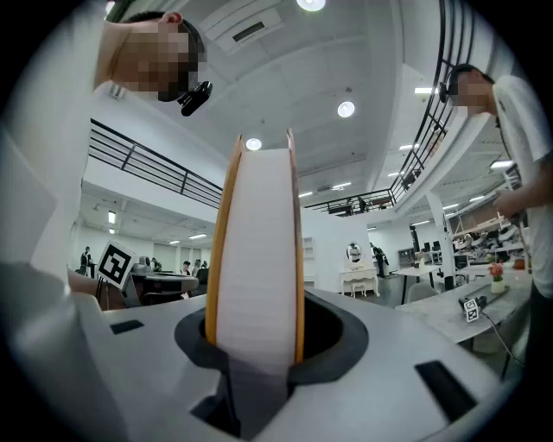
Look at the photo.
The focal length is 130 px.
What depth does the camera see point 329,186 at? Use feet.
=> 26.2 ft
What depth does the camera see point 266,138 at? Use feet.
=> 15.6 ft
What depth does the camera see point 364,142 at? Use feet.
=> 15.7 ft
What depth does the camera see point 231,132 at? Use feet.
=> 13.8 ft
